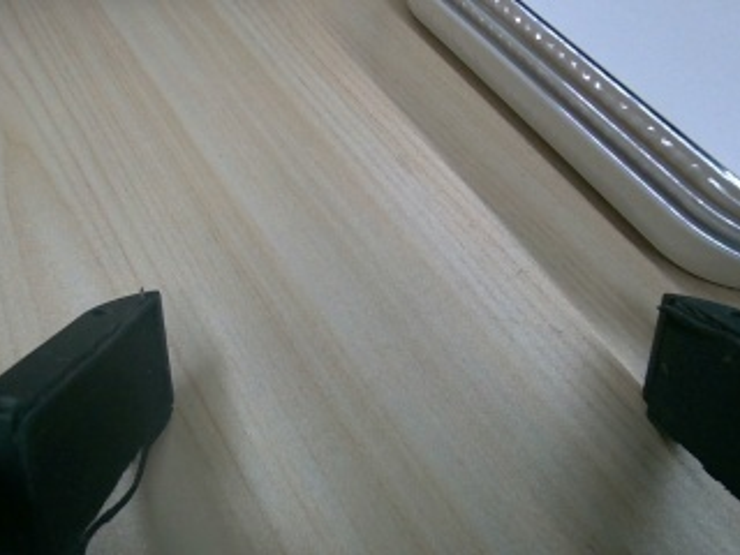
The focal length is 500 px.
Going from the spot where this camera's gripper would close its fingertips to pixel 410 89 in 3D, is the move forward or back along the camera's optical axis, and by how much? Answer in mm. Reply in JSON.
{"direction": "forward", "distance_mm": 23}

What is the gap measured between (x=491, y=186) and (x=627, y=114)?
0.033 m

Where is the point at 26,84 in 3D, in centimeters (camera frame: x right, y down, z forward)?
(-9.5, -5.3, 13.6)

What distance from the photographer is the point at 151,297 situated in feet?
0.254

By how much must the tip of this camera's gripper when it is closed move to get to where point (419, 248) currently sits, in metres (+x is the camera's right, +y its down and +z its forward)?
(0.004, -0.013, 0.000)

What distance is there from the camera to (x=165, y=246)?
11.2 centimetres

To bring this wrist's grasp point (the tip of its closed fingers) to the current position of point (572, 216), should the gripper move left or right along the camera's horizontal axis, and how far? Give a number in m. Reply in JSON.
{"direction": "right", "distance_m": 0.040}

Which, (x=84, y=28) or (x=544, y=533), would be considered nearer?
(x=544, y=533)

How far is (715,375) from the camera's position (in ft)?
0.231

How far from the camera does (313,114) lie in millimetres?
131

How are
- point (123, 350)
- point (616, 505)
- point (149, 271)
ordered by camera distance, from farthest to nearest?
point (149, 271) > point (616, 505) > point (123, 350)

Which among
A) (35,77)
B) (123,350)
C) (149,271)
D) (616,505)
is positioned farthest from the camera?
(35,77)

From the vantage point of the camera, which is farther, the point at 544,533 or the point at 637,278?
the point at 637,278

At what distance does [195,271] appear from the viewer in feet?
0.359

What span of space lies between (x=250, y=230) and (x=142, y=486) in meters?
0.056

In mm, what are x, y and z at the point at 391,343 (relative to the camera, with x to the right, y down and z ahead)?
(4, 13, 102)

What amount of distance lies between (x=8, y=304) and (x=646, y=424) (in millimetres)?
132

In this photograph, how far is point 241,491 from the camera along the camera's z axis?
3.51 inches

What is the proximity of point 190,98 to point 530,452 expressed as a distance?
119 mm

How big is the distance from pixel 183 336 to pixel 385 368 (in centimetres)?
4.2

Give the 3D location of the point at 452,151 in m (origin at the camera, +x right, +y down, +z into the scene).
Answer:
(0.020, -0.031, 0.125)

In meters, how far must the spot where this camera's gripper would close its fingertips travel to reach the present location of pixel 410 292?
0.006

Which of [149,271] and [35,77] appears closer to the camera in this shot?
[149,271]

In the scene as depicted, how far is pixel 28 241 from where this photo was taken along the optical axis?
11.3cm

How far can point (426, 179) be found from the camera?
4.78 inches

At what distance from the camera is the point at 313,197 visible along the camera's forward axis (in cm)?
11.9

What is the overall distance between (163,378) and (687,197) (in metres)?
0.097
